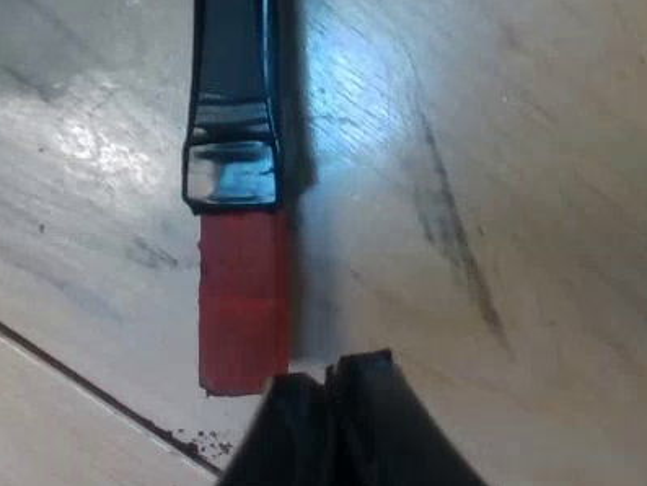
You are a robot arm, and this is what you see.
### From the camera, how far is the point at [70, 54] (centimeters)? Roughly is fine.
27 cm from the camera.

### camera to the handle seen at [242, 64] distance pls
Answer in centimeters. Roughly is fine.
Looks like 24 cm.

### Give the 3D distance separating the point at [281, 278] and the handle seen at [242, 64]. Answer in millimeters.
Looks like 53 mm.

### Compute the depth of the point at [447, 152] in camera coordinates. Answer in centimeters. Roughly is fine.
26 cm from the camera.

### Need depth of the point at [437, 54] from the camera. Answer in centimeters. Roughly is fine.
Close to 25 cm.

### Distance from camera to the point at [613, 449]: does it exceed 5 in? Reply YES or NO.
YES

